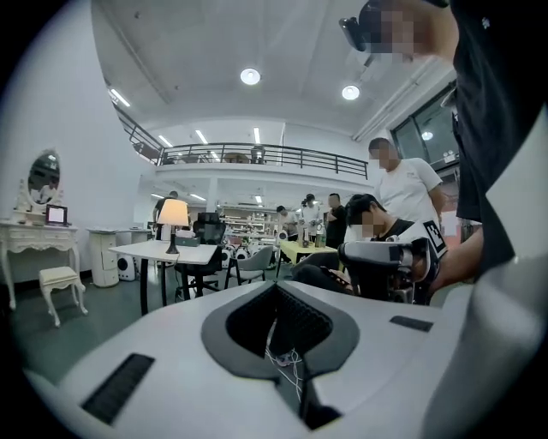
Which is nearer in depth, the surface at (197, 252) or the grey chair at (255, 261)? The surface at (197, 252)
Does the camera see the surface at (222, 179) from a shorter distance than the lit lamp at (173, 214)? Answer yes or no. No
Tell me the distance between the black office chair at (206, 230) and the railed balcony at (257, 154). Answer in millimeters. 3243 mm
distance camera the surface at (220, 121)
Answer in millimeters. 4080 mm
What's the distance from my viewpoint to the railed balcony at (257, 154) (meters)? 4.049 m
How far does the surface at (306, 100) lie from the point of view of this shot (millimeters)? 3507 mm
